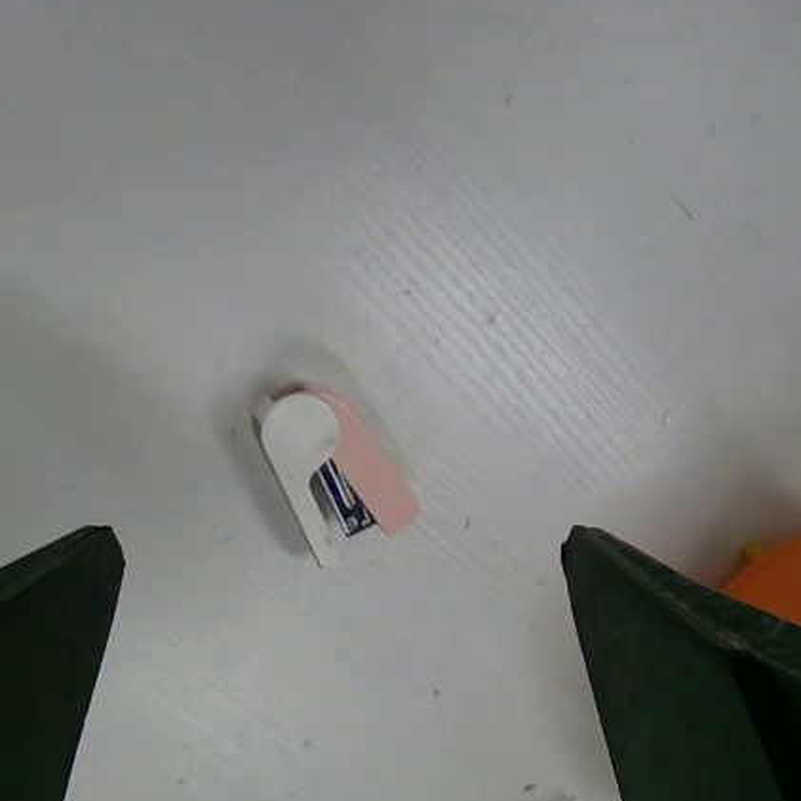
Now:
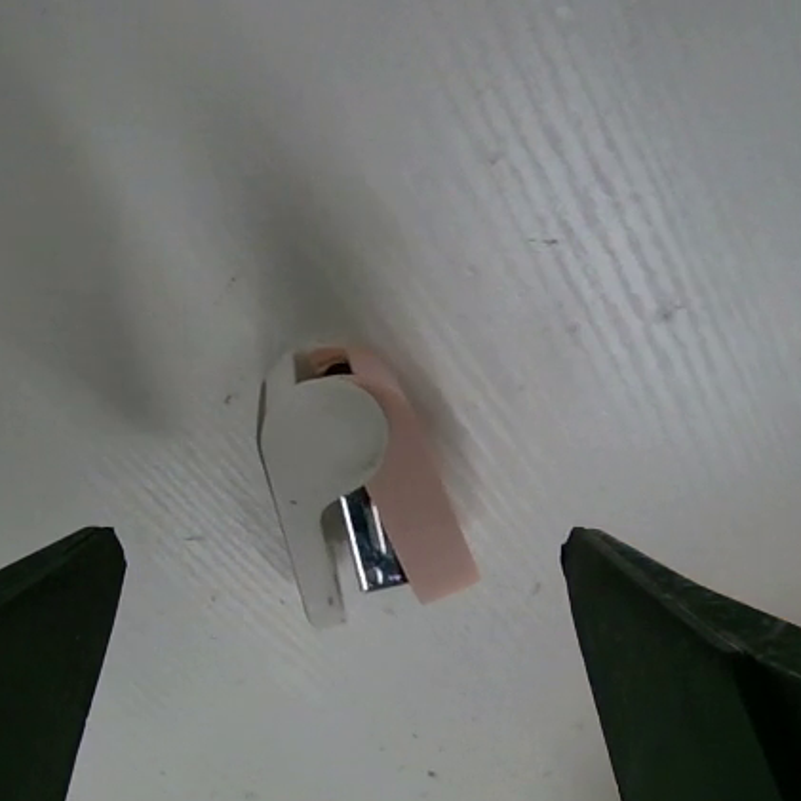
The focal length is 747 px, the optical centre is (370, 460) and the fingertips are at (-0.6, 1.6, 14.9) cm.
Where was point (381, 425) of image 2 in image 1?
[332, 417]
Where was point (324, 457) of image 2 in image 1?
[301, 443]
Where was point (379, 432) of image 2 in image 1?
[332, 422]
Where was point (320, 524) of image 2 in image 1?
[310, 490]
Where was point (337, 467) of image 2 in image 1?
[311, 448]
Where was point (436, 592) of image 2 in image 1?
[398, 528]
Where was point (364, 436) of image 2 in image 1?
[323, 425]
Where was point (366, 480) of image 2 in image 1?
[331, 454]
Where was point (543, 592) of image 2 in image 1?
[473, 526]
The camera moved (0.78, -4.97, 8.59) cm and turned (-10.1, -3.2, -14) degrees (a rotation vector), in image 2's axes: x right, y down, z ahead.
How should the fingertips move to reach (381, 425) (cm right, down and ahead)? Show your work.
Match in image 1: (332, 417)
Lens distortion: small
Without the rotation = (332, 417) rotated by (10.1, 3.2, 14) degrees = (401, 280)
Shift in y = 280 - 425 = -145 px
Pixels from centre = 280 - 460 = -180 px
Depth = (focal length · move down - pixels from centre · move ahead) / shift = (747 · (-4.97) - (-180) · 8.59) / (-145) = (-3712.59 - (-1546.2)) / (-145) = -2166.39 / (-145) = 14.9 cm
Right of the camera = (x - centre x) · depth / focal length = (381 - 370) · 14.9 / 747 = 0.2 cm
Down from the camera = (y - centre y) · depth / focal length = (425 - 460) · 14.9 / 747 = -0.7 cm
From the fingertips = (right, down, depth) - fingertips = (0.2, -0.7, 14.9) - (-0.6, 1.6, 14.9) = (0.8, -2.3, 0.0) cm
Would the fingertips close on that exact spot? no
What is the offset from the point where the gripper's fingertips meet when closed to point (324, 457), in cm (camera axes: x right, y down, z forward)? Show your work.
Match in image 1: (301, 443)
Lens distortion: small
Without the rotation = (301, 443) rotated by (10.1, 3.2, 14) degrees = (364, 299)
Shift in y = 299 - 457 = -158 px
Pixels from centre = 299 - 460 = -161 px
Depth = (focal length · move down - pixels from centre · move ahead) / shift = (747 · (-4.97) - (-161) · 8.59) / (-158) = (-3712.59 - (-1382.99)) / (-158) = -2329.6 / (-158) = 14.7 cm
Right of the camera = (x - centre x) · depth / focal length = (324 - 370) · 14.7 / 747 = -0.9 cm
Down from the camera = (y - centre y) · depth / focal length = (457 - 460) · 14.7 / 747 = -0.1 cm
From the fingertips = (right, down, depth) - fingertips = (-0.9, -0.1, 14.7) - (-0.6, 1.6, 14.9) = (-0.3, -1.7, -0.2) cm
Would the fingertips close on that exact spot? maybe
